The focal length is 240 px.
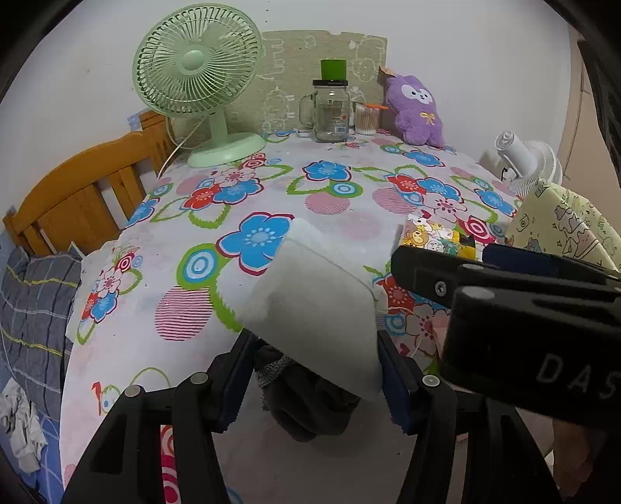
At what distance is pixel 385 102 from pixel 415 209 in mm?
422

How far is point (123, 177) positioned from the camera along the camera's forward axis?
46.7 cm

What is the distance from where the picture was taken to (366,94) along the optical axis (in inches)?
19.32

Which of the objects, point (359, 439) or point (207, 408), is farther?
point (359, 439)

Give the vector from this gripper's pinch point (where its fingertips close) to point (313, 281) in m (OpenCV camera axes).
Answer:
(0.000, -0.030, -0.023)

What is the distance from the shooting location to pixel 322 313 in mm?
98

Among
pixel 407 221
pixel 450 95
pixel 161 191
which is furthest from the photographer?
pixel 450 95

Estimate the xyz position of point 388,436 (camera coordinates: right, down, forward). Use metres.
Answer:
(0.045, 0.099, 0.113)

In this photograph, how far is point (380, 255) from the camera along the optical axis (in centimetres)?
21.6

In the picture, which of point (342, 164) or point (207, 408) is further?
point (342, 164)

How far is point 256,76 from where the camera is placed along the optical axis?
0.42 metres

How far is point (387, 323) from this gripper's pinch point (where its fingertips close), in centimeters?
6.6

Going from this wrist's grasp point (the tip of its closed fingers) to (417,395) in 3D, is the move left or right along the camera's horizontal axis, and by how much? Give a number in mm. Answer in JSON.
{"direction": "right", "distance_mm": 36}

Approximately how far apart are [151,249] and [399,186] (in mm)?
336

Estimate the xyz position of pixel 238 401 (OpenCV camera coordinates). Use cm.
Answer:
(-2.9, 5.1, 8.0)

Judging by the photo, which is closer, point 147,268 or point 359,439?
point 359,439

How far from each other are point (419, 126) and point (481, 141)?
1.407ft

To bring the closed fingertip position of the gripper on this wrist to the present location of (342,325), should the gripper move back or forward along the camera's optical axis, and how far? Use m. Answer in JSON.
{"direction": "back", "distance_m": 0.032}

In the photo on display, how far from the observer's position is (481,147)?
63.3 cm

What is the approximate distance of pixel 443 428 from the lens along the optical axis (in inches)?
1.97

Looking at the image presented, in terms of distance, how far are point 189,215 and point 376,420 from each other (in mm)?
299

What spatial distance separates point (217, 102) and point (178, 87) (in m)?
0.08

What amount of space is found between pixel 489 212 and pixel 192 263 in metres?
0.39

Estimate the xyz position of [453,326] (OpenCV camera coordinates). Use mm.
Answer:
(28, 11, 41)

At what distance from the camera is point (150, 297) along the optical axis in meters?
0.19

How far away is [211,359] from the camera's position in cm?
15.0

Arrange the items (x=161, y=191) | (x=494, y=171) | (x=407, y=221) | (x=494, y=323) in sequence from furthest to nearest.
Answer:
(x=494, y=171)
(x=161, y=191)
(x=407, y=221)
(x=494, y=323)
